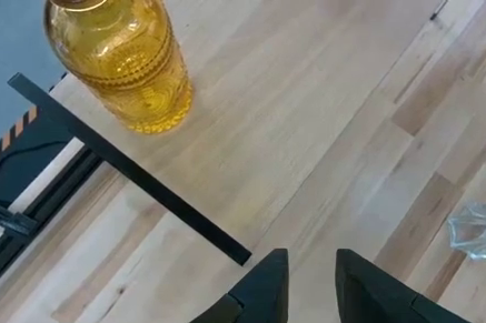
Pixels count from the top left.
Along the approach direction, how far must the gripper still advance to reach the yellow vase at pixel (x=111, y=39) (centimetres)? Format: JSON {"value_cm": 10.3}
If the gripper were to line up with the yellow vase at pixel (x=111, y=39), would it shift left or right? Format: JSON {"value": "left"}
